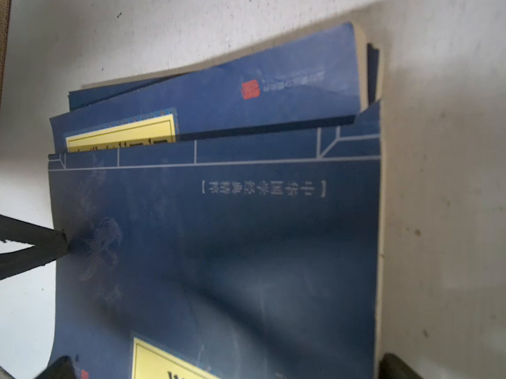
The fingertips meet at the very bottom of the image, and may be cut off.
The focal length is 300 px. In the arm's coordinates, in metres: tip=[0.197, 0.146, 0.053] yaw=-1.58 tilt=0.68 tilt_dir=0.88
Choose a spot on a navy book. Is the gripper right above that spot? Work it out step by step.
Navy book: at (217, 275)
Going straight down, the gripper lands at: (255, 341)
Offset right in the picture ≈ -0.018 m
Offset up in the picture ≈ 0.021 m
Picture right, in the arm's axes = (cos(yaw), sin(yaw)) = (cos(-1.58), sin(-1.58)) = (-0.009, -1.000)
Picture up, in the arm's axes = (-sin(yaw), cos(yaw)) = (1.000, -0.009)
Move = offset right · picture right + offset up · picture up = -0.018 · (-0.009, -1.000) + 0.021 · (1.000, -0.009) = (0.021, 0.018) m
Target = tip + move = (0.197, 0.146) + (0.021, 0.018) = (0.218, 0.164) m
Distance to move = √(0.021² + 0.018²) = 0.028 m
Lined up (within 0.02 m)? 0.028 ≥ 0.02, so no
